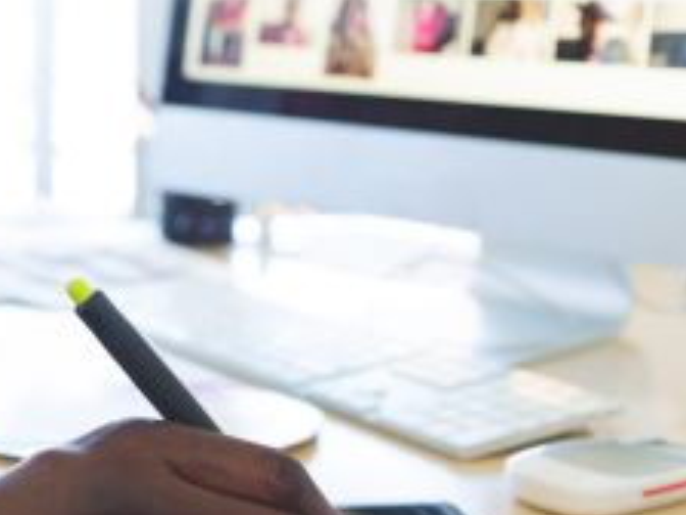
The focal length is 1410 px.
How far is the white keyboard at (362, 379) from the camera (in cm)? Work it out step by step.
Endpoints: (150, 282), (568, 435)
Actual span ≈ 27.6 cm
Apparent span = √((568 − 150)² + (435 − 282)²) = 445 px
Distance from the camera = focal length × actual span ÷ apparent span = 1410 × 27.6 ÷ 445 = 87.5 cm
